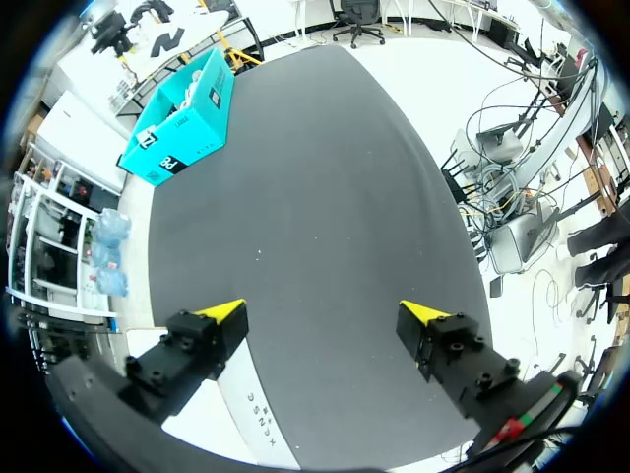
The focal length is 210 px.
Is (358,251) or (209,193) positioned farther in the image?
(209,193)

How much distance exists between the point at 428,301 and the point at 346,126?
358 millimetres

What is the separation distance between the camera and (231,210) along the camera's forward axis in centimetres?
38.5

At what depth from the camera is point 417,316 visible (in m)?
0.08

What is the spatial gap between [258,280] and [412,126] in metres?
0.42

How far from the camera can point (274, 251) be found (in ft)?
1.13

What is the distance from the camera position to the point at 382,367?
0.26 m

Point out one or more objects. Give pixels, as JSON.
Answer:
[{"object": "white box", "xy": [251, 419]}]

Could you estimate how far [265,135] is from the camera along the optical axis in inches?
16.70

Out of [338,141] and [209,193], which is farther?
[209,193]

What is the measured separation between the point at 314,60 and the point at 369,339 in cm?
74.4

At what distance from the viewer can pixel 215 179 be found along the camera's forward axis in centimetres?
42.0

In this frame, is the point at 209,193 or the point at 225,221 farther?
the point at 209,193

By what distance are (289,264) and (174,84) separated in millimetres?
797

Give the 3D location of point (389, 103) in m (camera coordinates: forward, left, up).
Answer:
(0.385, -0.157, 0.288)

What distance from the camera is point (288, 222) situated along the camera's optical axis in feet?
1.16

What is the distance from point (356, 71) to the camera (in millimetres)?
441

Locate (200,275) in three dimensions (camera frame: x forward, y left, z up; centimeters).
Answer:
(36.2, 24.0, -8.7)
